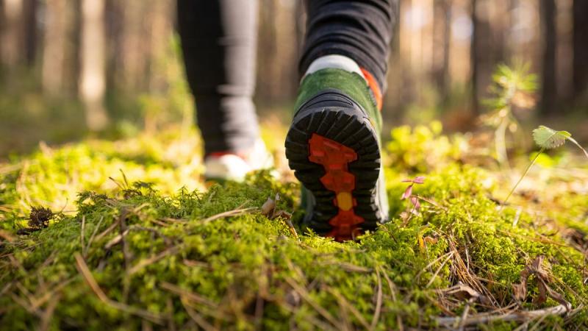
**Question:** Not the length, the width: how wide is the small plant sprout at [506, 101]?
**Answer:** Approx. 5.9 centimetres

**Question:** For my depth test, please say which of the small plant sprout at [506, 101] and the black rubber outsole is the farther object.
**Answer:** The small plant sprout

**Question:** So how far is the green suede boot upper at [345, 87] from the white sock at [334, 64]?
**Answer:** Approx. 4.1 centimetres

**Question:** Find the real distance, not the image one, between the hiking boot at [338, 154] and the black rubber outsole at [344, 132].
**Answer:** Approx. 2.1 centimetres

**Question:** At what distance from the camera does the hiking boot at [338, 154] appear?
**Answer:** Approx. 38.2 centimetres

